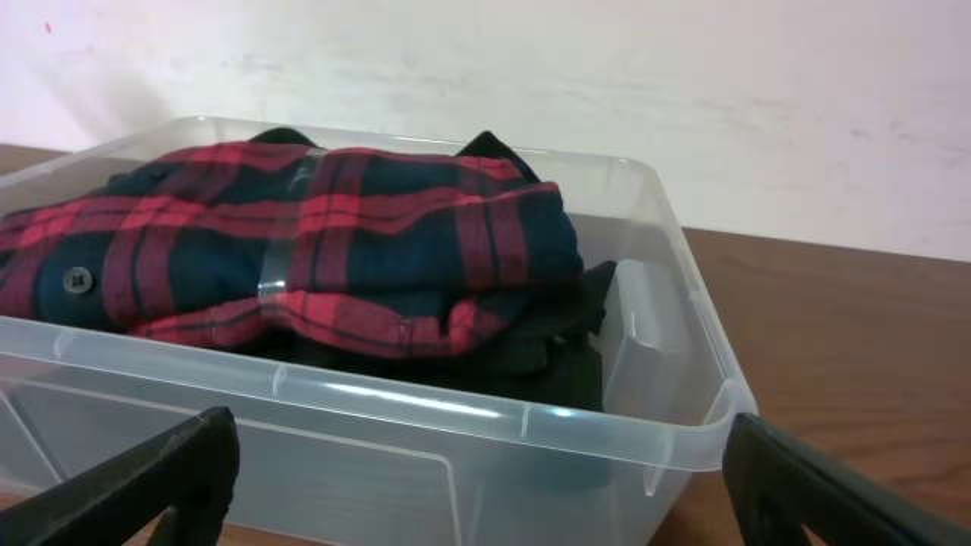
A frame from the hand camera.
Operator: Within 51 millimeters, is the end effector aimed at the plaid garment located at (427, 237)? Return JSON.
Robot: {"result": true}
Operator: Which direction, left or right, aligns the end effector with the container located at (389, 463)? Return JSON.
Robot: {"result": "left"}
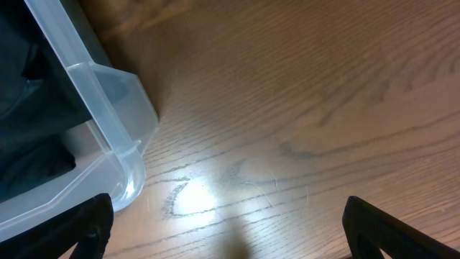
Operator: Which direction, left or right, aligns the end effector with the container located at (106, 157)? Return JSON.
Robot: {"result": "left"}
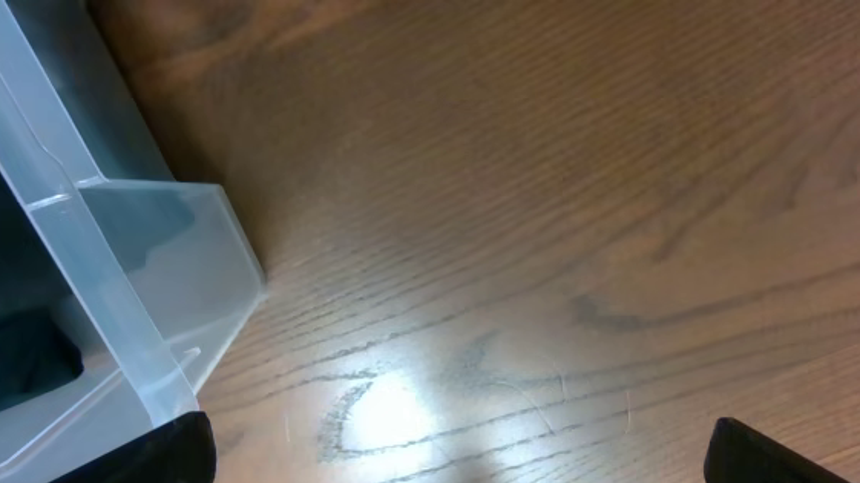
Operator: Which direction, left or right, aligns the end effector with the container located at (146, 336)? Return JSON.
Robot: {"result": "left"}
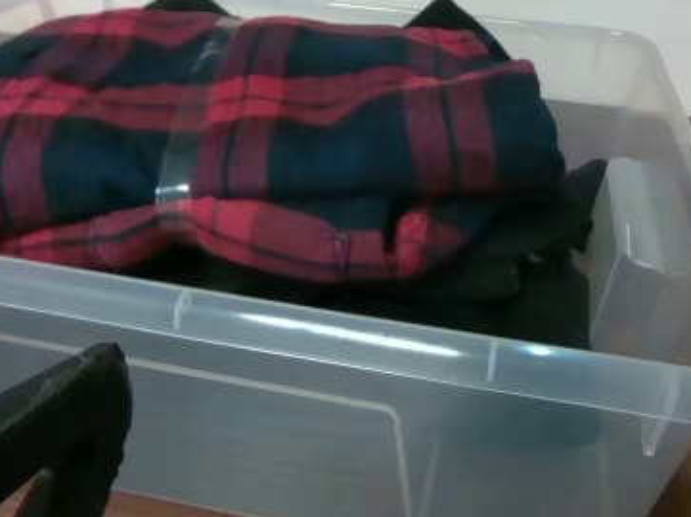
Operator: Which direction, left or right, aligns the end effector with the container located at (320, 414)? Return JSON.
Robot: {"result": "left"}
